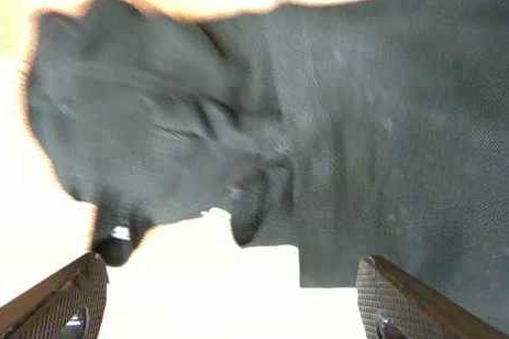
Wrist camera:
In the photo, the garment located at (369, 122) is found to the right of the gripper.
Along where the gripper points, the separation between its tips and the garment located at (369, 122) is 4.5 inches.
